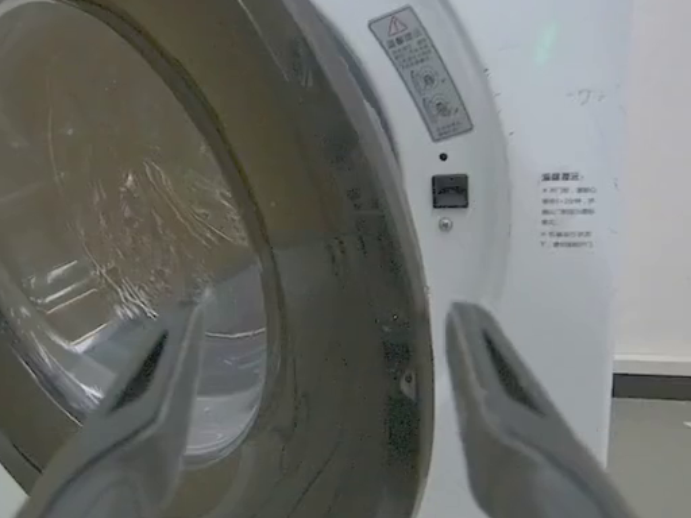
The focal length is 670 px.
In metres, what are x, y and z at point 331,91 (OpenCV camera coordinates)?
(-0.005, -0.053, 0.213)

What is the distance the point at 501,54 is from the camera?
1.195 feet

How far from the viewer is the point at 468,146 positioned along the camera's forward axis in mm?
404

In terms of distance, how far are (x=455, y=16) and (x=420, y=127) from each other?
0.222 ft

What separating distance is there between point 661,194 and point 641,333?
0.20 metres

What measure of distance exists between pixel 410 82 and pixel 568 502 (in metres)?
0.35

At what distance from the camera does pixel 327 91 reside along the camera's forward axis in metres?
0.21

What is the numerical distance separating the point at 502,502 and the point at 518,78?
1.043 feet

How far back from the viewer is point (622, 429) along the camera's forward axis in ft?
2.98

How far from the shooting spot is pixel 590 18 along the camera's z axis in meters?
0.35

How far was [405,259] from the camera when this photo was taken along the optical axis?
0.23 meters

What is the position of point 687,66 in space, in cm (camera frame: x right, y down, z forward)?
(40.0, -22.5, 80.0)

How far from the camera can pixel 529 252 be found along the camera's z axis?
0.40 metres

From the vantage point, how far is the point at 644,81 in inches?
31.89

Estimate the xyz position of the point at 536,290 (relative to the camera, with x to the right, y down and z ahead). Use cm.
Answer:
(11.6, 2.0, 40.9)

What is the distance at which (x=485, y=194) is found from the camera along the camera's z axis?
41.1 centimetres
